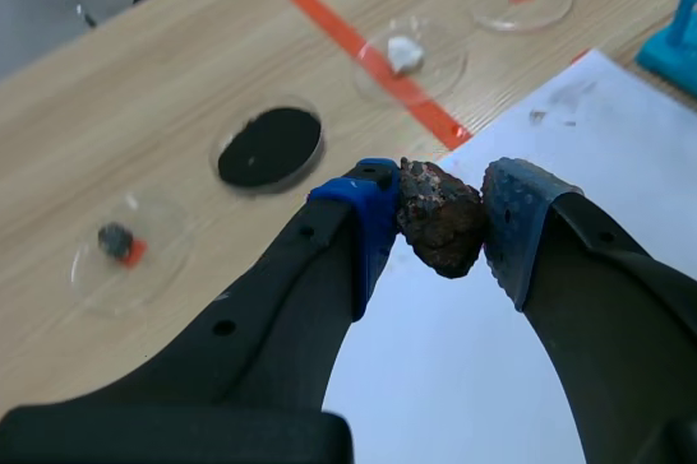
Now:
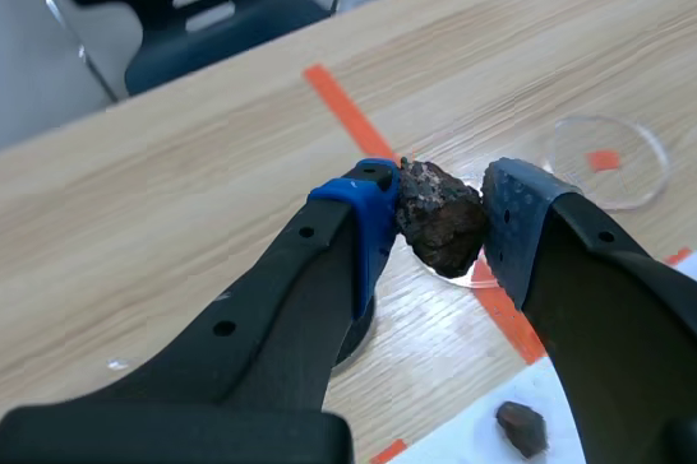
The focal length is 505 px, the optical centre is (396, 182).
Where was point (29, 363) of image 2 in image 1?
[63, 210]
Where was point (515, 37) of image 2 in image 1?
out of view
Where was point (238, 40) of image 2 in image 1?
out of view
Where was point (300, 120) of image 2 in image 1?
[261, 6]
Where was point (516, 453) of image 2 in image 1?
hidden
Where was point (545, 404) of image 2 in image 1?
[464, 174]
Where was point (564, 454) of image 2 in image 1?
hidden
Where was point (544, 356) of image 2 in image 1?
[464, 142]
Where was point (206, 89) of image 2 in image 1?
out of view
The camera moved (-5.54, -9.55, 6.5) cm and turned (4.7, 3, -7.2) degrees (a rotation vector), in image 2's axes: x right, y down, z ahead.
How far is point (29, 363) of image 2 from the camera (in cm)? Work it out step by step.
Match in image 1: (63, 210)
Lens distortion: small
With the camera's turn undone = (63, 210) rotated by (-4.7, -3, 7.2) degrees = (18, 208)
Disparity in y = 208 - 363 = -155 px
Pixels from centre = 208 - 182 = 26 px
Depth = (focal length * move down - pixels from centre * move ahead) / disparity = (505 * (-9.55) - 26 * 6.5) / (-155) = (-4822.75 - 169) / (-155) = -4991.75 / (-155) = 32.2 cm
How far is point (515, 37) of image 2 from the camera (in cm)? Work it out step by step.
Match in image 1: out of view, so can't triangulate
Depth by eye ~ 48.2 cm
